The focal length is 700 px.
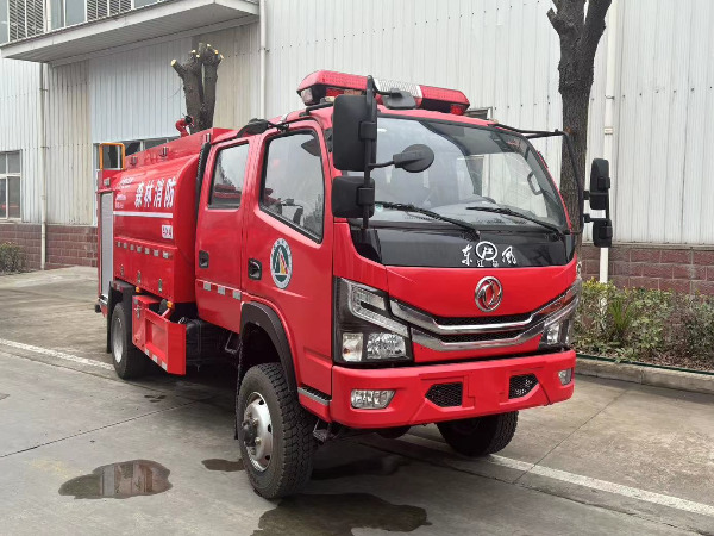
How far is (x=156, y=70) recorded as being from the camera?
16016 mm

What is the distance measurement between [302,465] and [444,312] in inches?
49.6

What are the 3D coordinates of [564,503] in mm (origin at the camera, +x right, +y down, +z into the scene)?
(1302, 1473, 4375)

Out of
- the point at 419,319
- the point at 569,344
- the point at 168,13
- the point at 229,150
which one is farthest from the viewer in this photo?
the point at 168,13

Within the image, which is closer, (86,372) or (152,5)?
(86,372)

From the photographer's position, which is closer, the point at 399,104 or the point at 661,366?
the point at 399,104

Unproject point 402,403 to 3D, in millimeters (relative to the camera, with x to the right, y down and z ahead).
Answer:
(238, 702, 3627)

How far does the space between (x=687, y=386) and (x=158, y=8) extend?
39.7ft

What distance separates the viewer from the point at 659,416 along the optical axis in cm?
615

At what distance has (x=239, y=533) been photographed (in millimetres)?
3871

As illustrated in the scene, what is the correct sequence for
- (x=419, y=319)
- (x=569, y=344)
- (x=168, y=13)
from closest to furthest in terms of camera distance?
1. (x=419, y=319)
2. (x=569, y=344)
3. (x=168, y=13)

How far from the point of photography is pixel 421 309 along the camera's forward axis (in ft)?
12.1

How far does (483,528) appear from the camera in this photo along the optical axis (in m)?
3.99

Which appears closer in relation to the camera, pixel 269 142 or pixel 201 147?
pixel 269 142

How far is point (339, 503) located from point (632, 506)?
182cm

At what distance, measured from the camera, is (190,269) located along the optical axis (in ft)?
18.9

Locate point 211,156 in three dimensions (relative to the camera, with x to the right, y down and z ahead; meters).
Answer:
(-1.17, -0.89, 5.60)

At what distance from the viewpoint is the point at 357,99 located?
351 cm

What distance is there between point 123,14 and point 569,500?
45.6 feet

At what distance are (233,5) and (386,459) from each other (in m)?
11.0

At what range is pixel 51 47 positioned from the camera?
662 inches

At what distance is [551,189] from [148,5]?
1232 centimetres

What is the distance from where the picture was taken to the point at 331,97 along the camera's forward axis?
179 inches
